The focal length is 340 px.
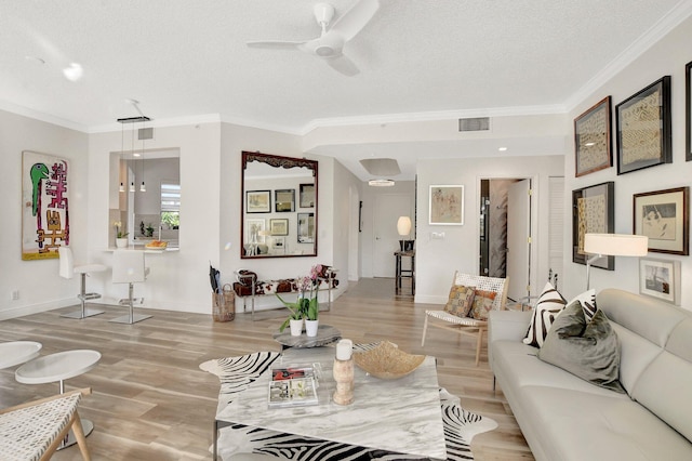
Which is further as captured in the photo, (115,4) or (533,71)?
(533,71)

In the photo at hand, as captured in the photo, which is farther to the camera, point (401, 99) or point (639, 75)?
point (401, 99)

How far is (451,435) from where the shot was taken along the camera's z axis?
2.02m

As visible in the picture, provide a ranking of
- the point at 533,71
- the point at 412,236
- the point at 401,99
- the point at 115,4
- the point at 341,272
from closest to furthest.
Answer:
the point at 115,4, the point at 533,71, the point at 401,99, the point at 341,272, the point at 412,236

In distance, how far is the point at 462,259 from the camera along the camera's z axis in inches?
219

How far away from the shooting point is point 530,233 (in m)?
5.47

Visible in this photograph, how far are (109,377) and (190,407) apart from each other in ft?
3.20

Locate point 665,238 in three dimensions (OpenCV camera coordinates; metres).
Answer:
(2.24, 0.06, 2.40)

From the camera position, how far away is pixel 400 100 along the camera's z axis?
408cm

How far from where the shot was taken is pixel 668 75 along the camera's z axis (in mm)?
2438

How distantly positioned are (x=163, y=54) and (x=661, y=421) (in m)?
4.19

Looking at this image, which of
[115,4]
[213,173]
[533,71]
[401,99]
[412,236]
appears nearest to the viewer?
[115,4]

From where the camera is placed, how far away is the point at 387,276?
8672 mm

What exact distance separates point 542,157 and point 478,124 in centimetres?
175

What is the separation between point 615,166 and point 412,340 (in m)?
2.57

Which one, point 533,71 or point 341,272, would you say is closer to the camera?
point 533,71

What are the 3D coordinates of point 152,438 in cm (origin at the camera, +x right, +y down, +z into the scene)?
(-113, 122, 201)

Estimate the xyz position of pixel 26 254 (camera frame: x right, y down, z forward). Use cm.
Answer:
(-432, 33, 462)

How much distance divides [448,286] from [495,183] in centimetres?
272

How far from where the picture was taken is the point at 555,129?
4.17m

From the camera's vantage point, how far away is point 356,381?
6.30 ft

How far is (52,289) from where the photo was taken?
4.96 metres

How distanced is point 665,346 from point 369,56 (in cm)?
289
